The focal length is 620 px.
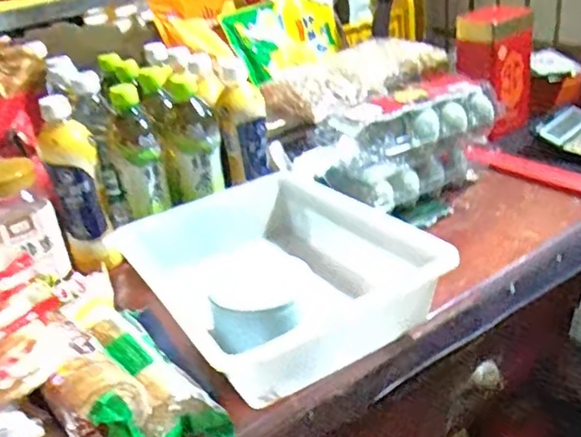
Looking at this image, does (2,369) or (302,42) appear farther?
(302,42)

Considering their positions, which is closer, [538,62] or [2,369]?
[2,369]

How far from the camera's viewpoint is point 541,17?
1287 mm

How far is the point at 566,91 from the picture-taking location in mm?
1098

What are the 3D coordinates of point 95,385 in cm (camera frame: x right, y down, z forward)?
(-14.3, 12.2, 45.4)

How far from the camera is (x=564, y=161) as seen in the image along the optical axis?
2.979ft

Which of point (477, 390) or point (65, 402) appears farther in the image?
point (477, 390)

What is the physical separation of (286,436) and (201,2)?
0.73 meters

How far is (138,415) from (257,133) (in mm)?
444

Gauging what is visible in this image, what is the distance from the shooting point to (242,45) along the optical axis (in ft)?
3.34

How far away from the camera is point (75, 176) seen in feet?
2.48

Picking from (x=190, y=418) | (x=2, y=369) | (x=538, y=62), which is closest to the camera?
(x=2, y=369)

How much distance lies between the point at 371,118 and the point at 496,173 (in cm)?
23.2

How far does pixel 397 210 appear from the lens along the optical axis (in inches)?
32.79

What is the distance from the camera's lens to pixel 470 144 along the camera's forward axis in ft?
3.03

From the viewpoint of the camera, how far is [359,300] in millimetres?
538

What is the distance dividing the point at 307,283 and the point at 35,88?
58.4 cm

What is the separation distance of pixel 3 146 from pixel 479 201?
679 mm

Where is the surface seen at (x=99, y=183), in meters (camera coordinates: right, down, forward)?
(-0.236, -0.043, 0.765)

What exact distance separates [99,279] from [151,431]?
0.21m

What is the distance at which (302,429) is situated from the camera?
554 mm

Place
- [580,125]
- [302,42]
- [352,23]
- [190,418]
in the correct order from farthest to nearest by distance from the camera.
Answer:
[352,23] → [302,42] → [580,125] → [190,418]

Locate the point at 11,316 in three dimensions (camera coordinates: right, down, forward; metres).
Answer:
(-0.204, 0.072, 0.454)
